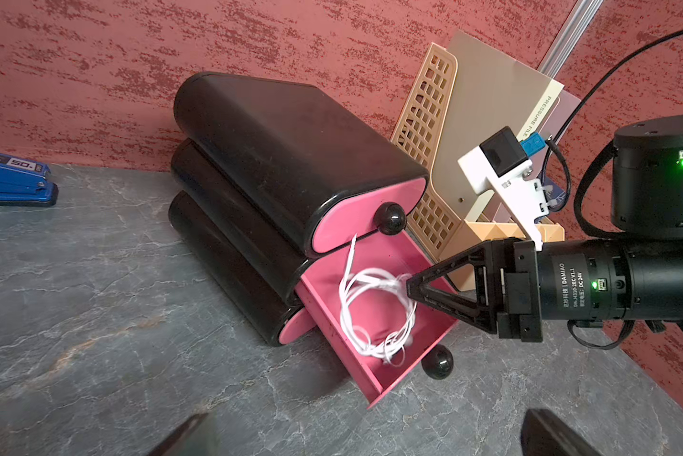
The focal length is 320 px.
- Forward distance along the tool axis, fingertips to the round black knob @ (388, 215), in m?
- 0.215 m
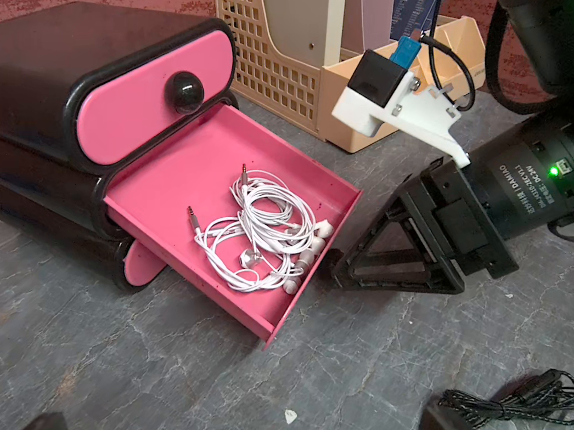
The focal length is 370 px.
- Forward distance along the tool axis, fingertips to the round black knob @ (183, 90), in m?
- 0.227 m
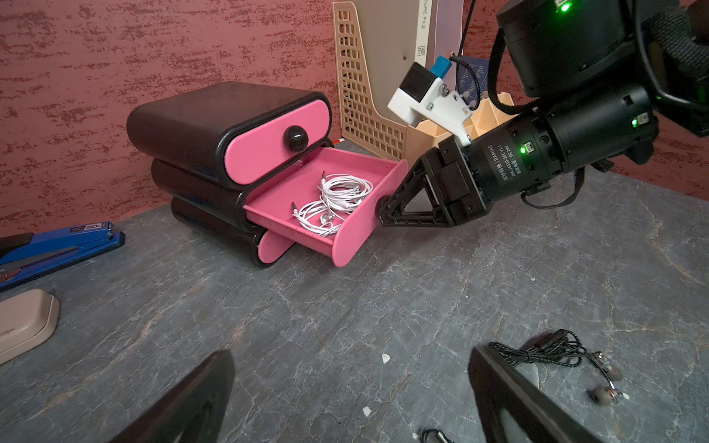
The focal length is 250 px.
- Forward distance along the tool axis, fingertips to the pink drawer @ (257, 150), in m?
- 0.216 m
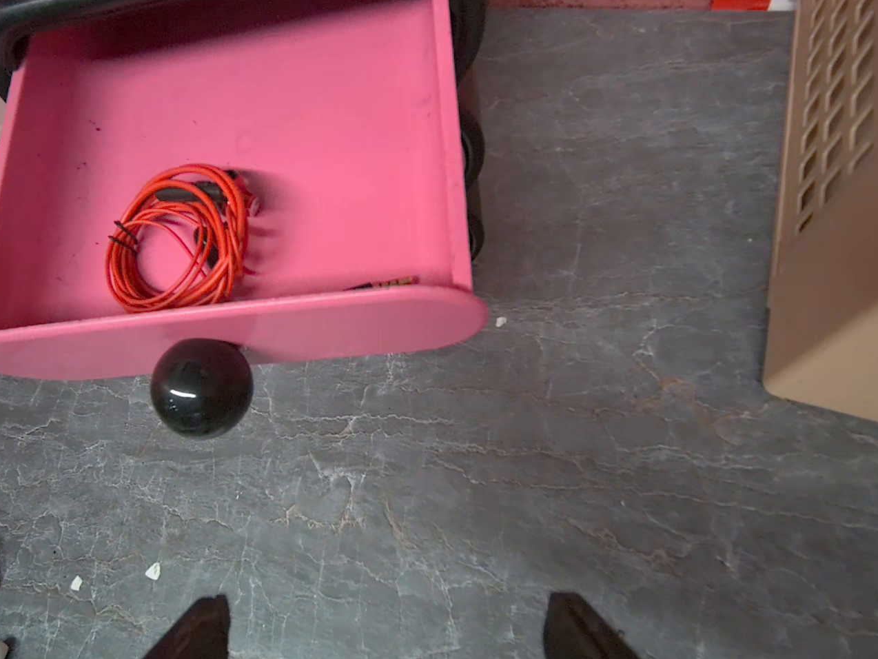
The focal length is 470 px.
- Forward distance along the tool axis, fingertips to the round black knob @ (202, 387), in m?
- 0.056 m
